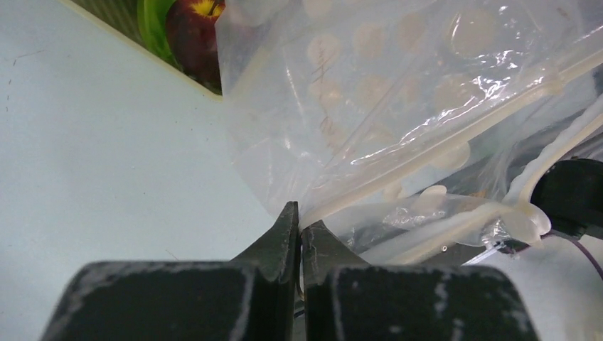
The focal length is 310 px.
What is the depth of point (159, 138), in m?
0.331
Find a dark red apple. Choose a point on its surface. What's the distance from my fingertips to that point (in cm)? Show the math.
Where the fingertips would meet: pixel (300, 210), depth ≈ 14.9 cm
Dark red apple: pixel (193, 14), depth ≈ 24.1 cm
Ahead = object depth - fingertip depth = 24.1 - 14.9 = 9.2 cm
Right of the fingertips ≈ -8.5 cm
Down from the fingertips ≈ -14.3 cm
Total distance = sqrt(ahead^2 + right^2 + down^2) = sqrt(9.2^2 + (-8.5)^2 + (-14.3)^2) = 19.0 cm
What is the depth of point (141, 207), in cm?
33.2
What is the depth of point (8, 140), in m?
0.296
